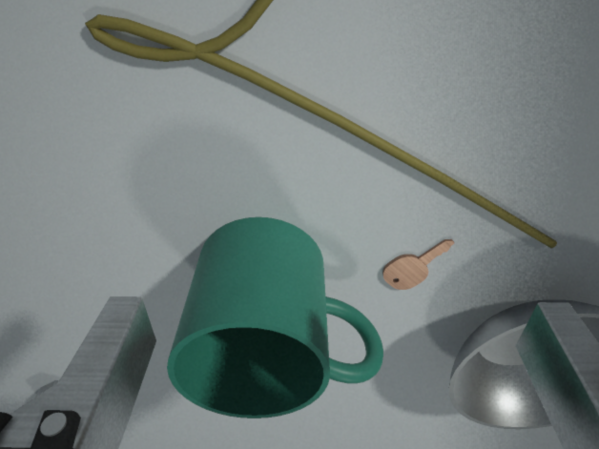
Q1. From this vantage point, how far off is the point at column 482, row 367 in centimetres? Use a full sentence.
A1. The z-distance from the camera to the point at column 482, row 367 is 30.3 cm.

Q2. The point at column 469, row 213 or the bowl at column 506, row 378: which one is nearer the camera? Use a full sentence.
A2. Weighing the point at column 469, row 213 against the bowl at column 506, row 378 for camera distance, the nearer is the point at column 469, row 213.

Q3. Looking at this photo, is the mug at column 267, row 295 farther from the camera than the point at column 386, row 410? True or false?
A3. False

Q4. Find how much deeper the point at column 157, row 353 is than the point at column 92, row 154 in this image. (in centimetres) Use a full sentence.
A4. The distance from the camera to the point at column 157, row 353 exceeds that to the point at column 92, row 154 by 9.6 cm.

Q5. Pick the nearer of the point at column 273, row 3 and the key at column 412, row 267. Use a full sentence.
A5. Comparing the point at column 273, row 3 and the key at column 412, row 267, the smaller distance from the camera belongs to the point at column 273, row 3.

